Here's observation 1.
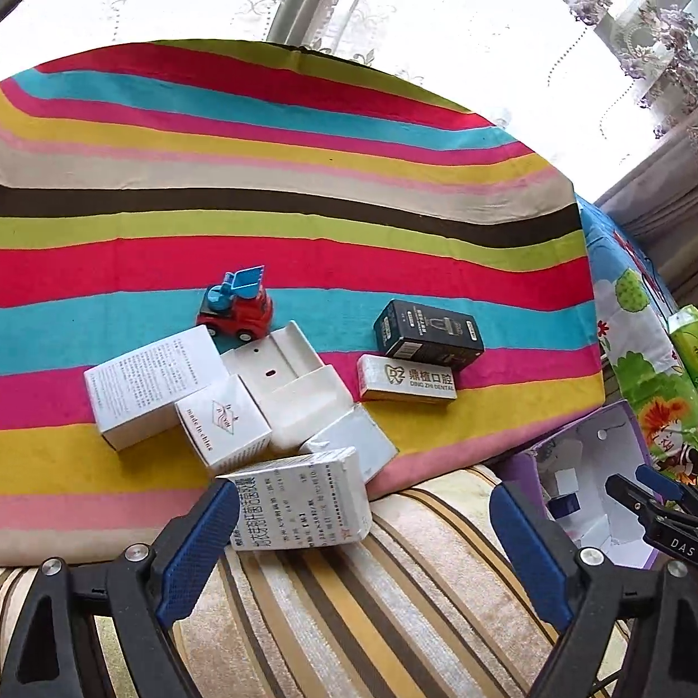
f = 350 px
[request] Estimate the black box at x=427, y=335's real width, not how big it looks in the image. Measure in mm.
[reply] Approximately 48 millimeters.
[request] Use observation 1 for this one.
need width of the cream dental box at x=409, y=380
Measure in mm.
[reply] Approximately 31 millimeters.
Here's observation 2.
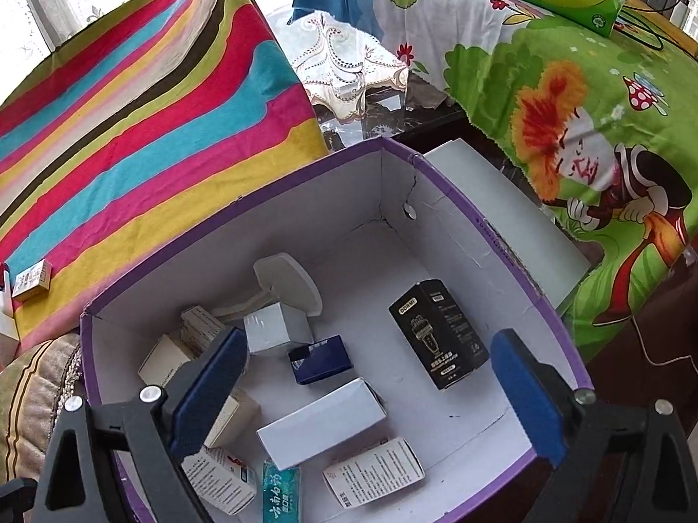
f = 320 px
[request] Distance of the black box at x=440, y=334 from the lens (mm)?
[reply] Approximately 238 millimeters.
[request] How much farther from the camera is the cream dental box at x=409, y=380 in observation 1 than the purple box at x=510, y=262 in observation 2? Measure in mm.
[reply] 73 millimeters.
